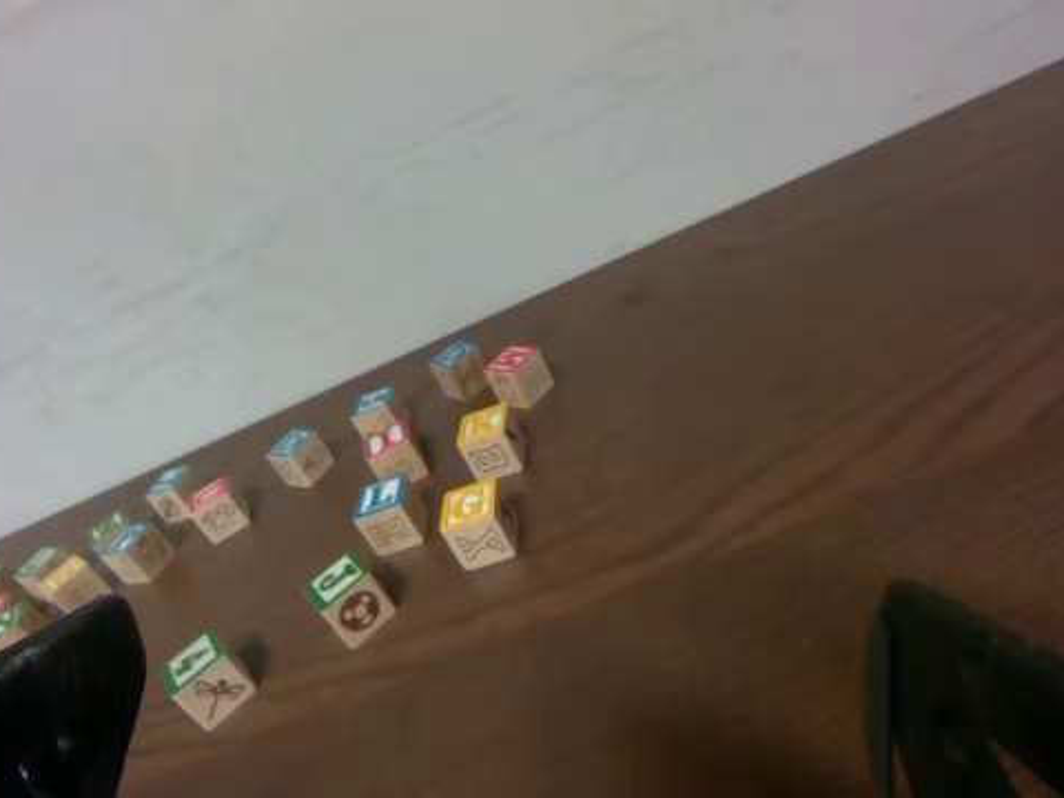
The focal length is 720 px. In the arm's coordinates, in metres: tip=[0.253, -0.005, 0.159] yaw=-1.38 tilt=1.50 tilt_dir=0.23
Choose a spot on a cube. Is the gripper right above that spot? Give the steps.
Cube: pixel (207, 679)
Going straight down, the gripper lands: below the image
Offset right in the image ≈ -0.218 m
Offset up in the image ≈ 0.170 m
Image right, in the arm's axes = (cos(yaw), sin(yaw)) = (cos(-1.38), sin(-1.38)) = (0.190, -0.982)
Image up, in the arm's axes = (-sin(yaw), cos(yaw)) = (0.982, 0.190)
Move = offset right · image right + offset up · image up = -0.218 · (0.190, -0.982) + 0.170 · (0.982, 0.190) = (0.126, 0.246) m
Target = tip + move = (0.253, -0.005) + (0.126, 0.246) = (0.379, 0.241) m
Distance to move = √(0.126² + 0.246²) = 0.276 m
Lined up (within 0.02 m)? 0.276 ≥ 0.02, so no
